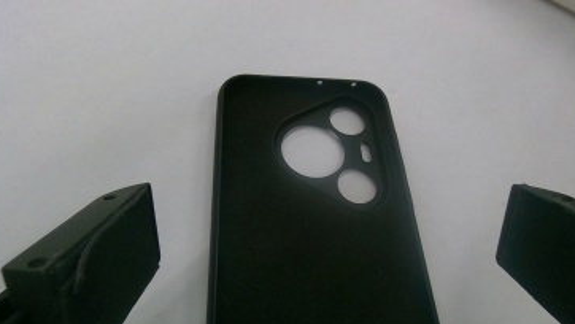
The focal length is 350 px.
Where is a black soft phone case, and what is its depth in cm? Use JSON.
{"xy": [321, 310], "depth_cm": 12.2}
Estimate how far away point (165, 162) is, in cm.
14.4
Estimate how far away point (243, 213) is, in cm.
13.6
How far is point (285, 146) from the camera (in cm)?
15.6
